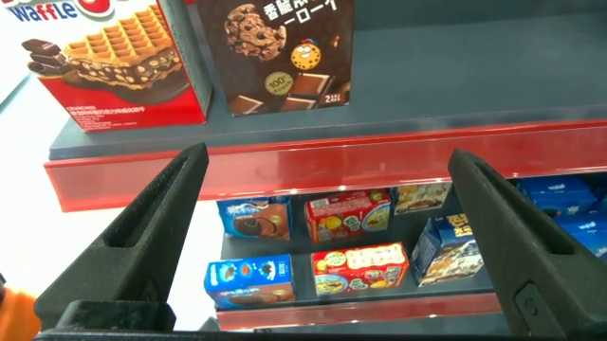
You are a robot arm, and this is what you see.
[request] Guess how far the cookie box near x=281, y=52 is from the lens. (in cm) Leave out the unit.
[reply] 19.3
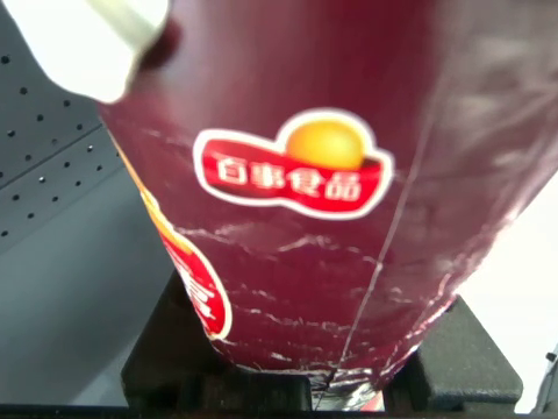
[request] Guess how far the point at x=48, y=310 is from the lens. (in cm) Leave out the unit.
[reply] 28.5
